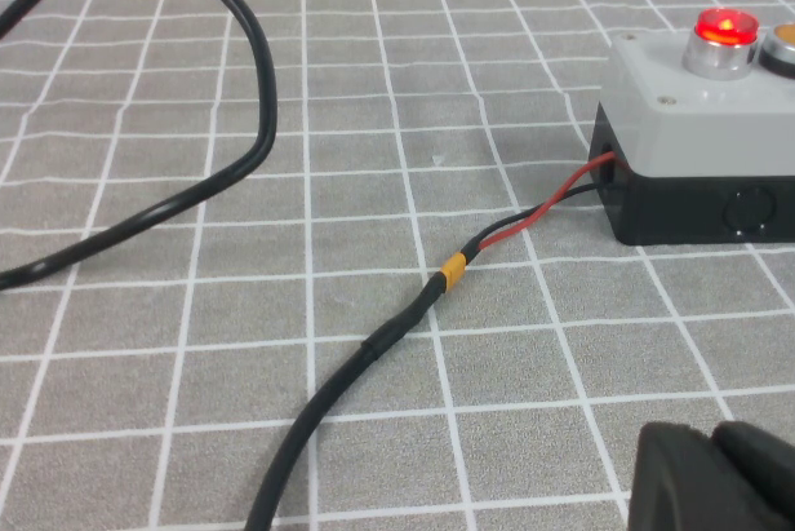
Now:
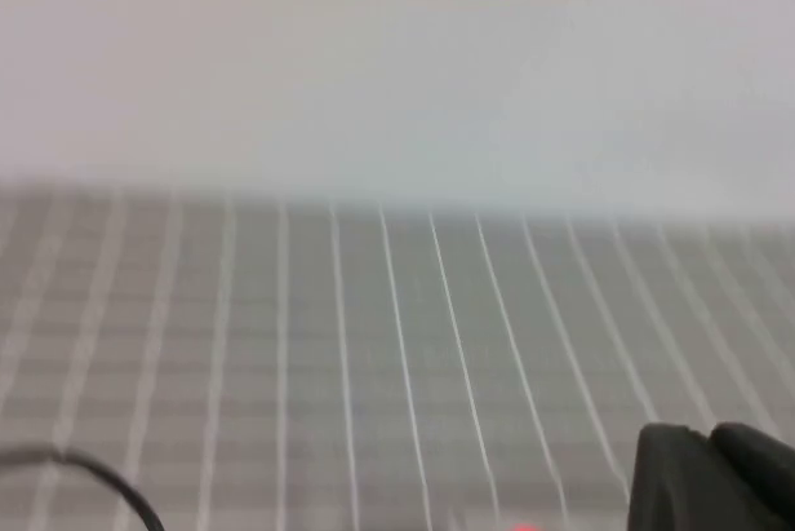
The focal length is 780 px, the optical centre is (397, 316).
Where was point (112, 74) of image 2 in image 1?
out of view
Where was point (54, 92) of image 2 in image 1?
out of view
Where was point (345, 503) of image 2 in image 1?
[471, 114]
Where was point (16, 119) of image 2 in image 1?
out of view
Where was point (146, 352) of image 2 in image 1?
[229, 20]
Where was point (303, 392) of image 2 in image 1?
[410, 42]
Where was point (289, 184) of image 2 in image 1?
out of view
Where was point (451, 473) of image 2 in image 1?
[595, 93]
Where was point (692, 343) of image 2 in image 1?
out of view
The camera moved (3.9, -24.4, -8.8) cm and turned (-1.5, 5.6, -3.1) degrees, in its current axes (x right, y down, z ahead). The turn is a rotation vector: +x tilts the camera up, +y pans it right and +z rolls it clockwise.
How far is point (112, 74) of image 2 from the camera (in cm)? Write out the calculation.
Same point in image 1: out of view, so can't triangulate
Depth by eye ≈ 66.1 cm
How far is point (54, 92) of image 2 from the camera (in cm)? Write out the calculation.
Same point in image 1: out of view, so can't triangulate
Depth by eye ≈ 66.8 cm
